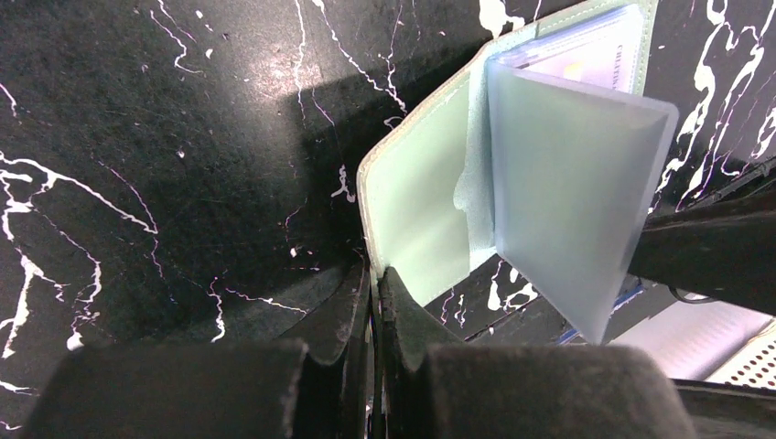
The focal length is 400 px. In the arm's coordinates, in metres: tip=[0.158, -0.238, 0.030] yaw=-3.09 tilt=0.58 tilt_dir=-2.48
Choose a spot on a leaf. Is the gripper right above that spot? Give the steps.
Leaf: pixel (567, 202)
Going straight down, the gripper lands at: (356, 247)
Offset right in the image ~ 0.056 m
Offset up in the image ~ 0.030 m
Image right, in the arm's axes = (cos(yaw), sin(yaw)) = (cos(-3.09), sin(-3.09)) = (-0.999, -0.052)
Image up, in the arm's axes = (-sin(yaw), cos(yaw)) = (0.052, -0.999)
Move = offset right * image right + offset up * image up = 0.056 * (-0.999, -0.052) + 0.030 * (0.052, -0.999) = (-0.054, -0.033) m
Target = tip + move = (0.158, -0.238) + (-0.054, -0.033) = (0.104, -0.271) m
Length of the move = sqrt((-0.054)**2 + (-0.033)**2) = 0.063 m
Lined up (within 0.02 m)? 0.063 >= 0.02, so no
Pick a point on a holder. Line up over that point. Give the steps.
Holder: pixel (415, 220)
Going straight down, the gripper lands at: (356, 247)
Offset right in the image ~ 0.022 m
Offset up in the image ~ 0.013 m
Image right, in the arm's axes = (cos(yaw), sin(yaw)) = (cos(-3.09), sin(-3.09)) = (-0.999, -0.052)
Image up, in the arm's axes = (-sin(yaw), cos(yaw)) = (0.052, -0.999)
Move = offset right * image right + offset up * image up = 0.022 * (-0.999, -0.052) + 0.013 * (0.052, -0.999) = (-0.021, -0.014) m
Target = tip + move = (0.158, -0.238) + (-0.021, -0.014) = (0.137, -0.252) m
Length of the move = sqrt((-0.021)**2 + (-0.014)**2) = 0.025 m
Lined up before moving (within 0.02 m)? 0.025 >= 0.02, so no
